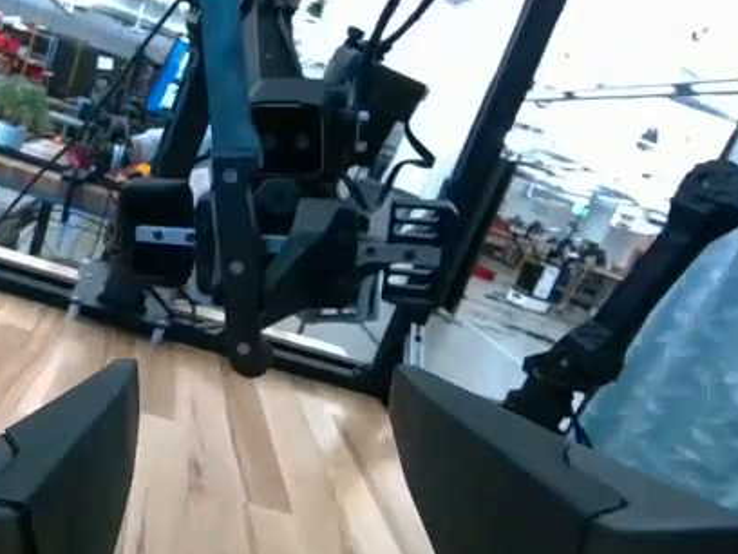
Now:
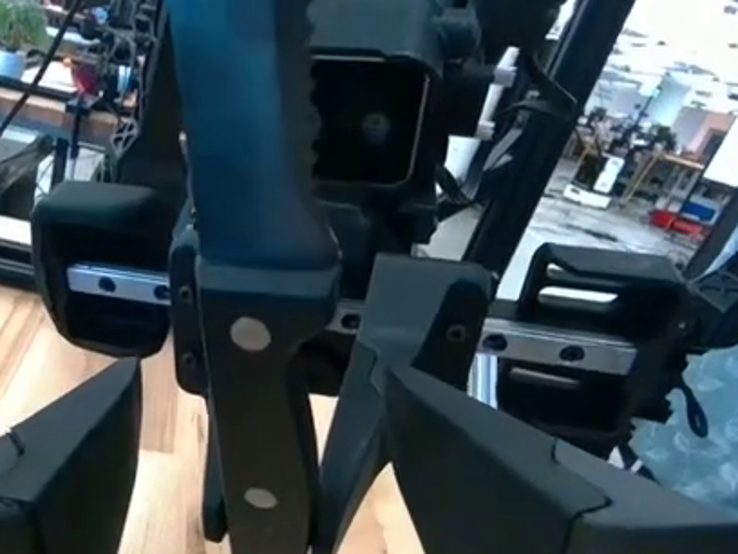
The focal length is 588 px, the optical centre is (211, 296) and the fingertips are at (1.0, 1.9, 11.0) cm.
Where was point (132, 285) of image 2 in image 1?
[173, 233]
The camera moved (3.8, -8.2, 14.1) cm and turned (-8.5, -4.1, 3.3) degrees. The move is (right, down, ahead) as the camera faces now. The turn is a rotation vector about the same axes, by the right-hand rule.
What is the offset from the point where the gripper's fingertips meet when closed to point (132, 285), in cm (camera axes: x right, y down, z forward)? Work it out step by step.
Match in image 1: (173, 233)
Lens distortion: small
Without the rotation = (173, 233) rotated by (8.5, 4.1, -3.3) degrees = (209, 144)
Shift in y = 144 − 285 = -141 px
Pixels from centre = 144 − 296 = -152 px
Depth = (focal length × move down − pixels from centre × move ahead) ÷ shift = (588 × (-8.2) − (-152) × 14.1) ÷ (-141) = (-4821.6 − (-2143.2)) ÷ (-141) = -2678.4 ÷ (-141) = 19.0 cm
Right of the camera = (x − centre x) × depth ÷ focal length = (132 − 211) × 19.0 ÷ 588 = -2.6 cm
Down from the camera = (y − centre y) × depth ÷ focal length = (285 − 296) × 19.0 ÷ 588 = -0.4 cm
Offset = (right, down, depth) − fingertips = (-2.6, -0.4, 19.0) − (1.0, 1.9, 11.0) = (-3.6, -2.3, 8.0) cm
Between the fingers? no
